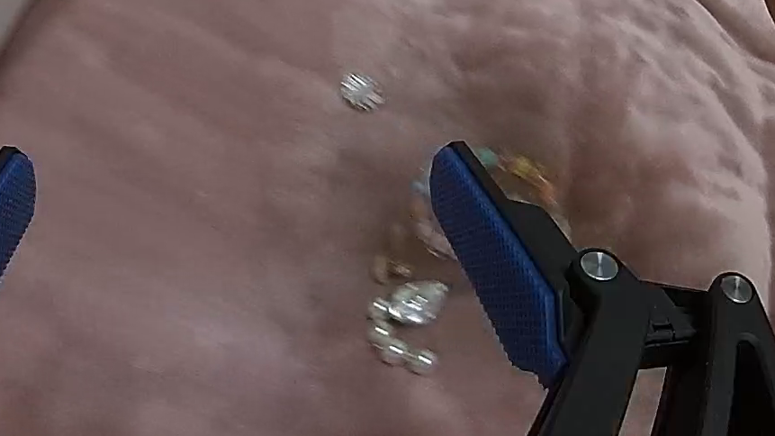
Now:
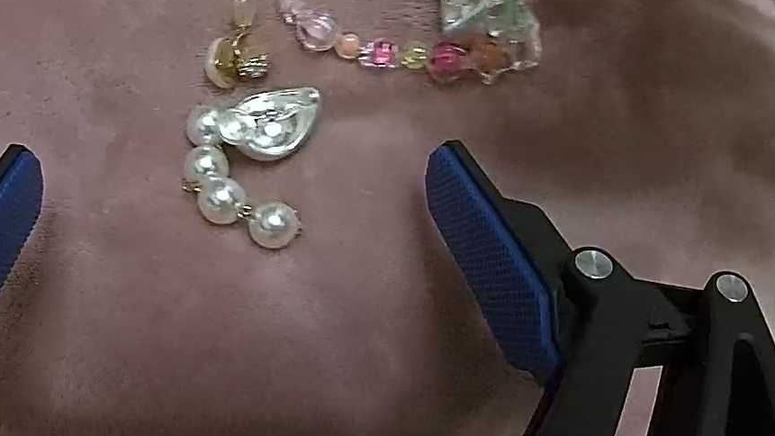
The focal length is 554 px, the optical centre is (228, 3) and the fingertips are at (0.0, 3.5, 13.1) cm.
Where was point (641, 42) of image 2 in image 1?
[633, 227]
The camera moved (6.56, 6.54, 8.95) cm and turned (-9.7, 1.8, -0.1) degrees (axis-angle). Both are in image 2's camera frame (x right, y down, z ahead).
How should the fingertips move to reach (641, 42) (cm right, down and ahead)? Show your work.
Match in image 1: (633, 227)
Lens distortion: too large to triangulate
Depth by eye ≈ 14.3 cm
Right of the camera ≈ 13.4 cm
Down from the camera ≈ 1.3 cm
Offset = (right, down, depth) - fingertips = (13.4, 1.3, 14.3) - (0.0, 3.5, 13.1) = (13.4, -2.2, 1.2) cm
Is that point where the fingertips would close? no
